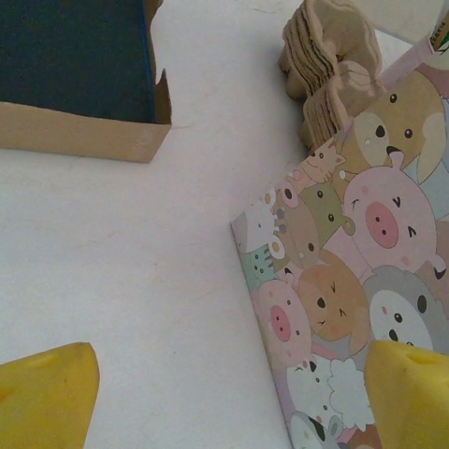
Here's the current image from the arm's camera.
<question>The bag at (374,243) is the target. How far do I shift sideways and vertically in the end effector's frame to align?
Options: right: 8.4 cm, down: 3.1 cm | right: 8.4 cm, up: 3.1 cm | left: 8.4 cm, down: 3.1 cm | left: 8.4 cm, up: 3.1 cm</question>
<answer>right: 8.4 cm, down: 3.1 cm</answer>
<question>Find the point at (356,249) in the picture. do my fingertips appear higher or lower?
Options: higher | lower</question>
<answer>lower</answer>
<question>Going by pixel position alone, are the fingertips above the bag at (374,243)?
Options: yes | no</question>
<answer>no</answer>
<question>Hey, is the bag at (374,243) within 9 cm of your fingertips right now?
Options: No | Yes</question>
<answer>No</answer>
